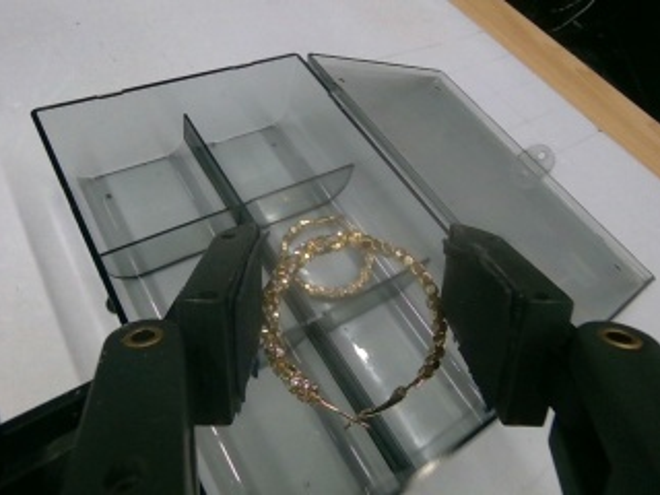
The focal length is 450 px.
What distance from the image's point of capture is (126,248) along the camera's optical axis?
169 millimetres

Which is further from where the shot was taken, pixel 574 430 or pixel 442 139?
pixel 442 139

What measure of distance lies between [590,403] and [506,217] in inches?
8.00

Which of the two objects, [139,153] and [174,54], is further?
[174,54]

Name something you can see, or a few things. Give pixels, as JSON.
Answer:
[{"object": "smaller gold hoop", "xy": [316, 221]}, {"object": "clear plastic compartment box", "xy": [89, 155]}, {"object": "large gold hoop earring", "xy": [440, 331]}]

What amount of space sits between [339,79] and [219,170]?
0.13m

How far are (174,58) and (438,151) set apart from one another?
0.17 metres

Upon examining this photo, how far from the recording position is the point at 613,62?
1558 millimetres

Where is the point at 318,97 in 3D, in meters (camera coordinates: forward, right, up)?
(0.218, -0.006, 0.073)

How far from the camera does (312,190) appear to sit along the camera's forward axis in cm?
21.1

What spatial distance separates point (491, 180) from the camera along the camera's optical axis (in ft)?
0.87

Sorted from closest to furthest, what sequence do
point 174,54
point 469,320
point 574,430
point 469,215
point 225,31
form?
1. point 574,430
2. point 469,320
3. point 469,215
4. point 174,54
5. point 225,31

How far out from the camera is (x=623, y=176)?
0.29 meters

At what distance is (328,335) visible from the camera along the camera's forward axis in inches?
7.42

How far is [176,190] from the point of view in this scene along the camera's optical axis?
0.22 metres

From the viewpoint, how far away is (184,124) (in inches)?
8.40

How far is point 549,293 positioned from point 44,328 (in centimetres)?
17.6

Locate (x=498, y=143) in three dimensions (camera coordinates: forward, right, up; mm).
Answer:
(285, 106, 66)
